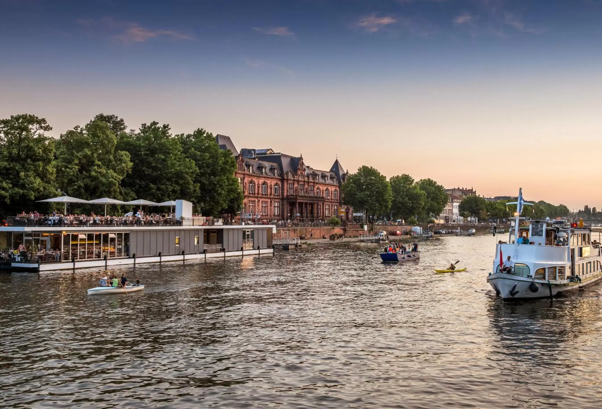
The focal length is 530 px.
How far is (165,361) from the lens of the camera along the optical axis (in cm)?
2889

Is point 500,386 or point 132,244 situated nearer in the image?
point 500,386

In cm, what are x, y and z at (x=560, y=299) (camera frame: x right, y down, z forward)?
(2482, 916, 5034)

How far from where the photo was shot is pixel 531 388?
24911 mm

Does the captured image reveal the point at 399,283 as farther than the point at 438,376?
Yes

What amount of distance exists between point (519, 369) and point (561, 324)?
44.6 ft

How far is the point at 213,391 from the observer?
2442 cm

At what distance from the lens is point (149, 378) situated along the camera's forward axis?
85.7 ft

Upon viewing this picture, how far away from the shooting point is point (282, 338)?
113 feet

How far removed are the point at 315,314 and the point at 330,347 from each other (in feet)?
34.4

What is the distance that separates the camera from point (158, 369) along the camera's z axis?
2758cm

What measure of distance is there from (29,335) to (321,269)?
4862 centimetres

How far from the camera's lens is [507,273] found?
4908 centimetres

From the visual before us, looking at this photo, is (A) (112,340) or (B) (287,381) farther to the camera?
(A) (112,340)

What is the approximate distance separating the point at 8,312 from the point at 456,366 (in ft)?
108

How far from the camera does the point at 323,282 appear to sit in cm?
6278

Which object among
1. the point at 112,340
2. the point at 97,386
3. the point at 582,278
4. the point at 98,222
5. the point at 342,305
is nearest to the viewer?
the point at 97,386

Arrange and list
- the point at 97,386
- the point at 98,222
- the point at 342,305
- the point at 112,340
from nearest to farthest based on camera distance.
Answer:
1. the point at 97,386
2. the point at 112,340
3. the point at 342,305
4. the point at 98,222

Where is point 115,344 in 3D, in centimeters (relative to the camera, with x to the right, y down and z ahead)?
(-1111, 844, 3221)

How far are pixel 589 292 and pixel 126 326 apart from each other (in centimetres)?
4669

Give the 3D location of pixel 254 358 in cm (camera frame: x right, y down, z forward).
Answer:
(-262, 863, 2984)

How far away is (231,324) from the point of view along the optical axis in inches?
1527

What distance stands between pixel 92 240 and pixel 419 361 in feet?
187
